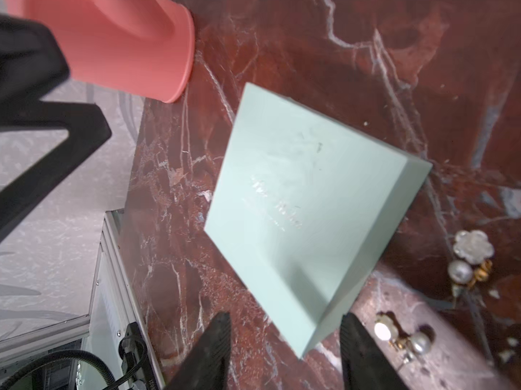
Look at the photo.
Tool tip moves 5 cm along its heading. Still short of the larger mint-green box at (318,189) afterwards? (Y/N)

N

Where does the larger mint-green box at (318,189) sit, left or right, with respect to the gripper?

I'm going with right.

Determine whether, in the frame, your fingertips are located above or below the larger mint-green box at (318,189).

The fingertips appear below the larger mint-green box at (318,189) in the frame.

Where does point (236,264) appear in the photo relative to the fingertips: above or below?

In the photo, point (236,264) is above the fingertips.

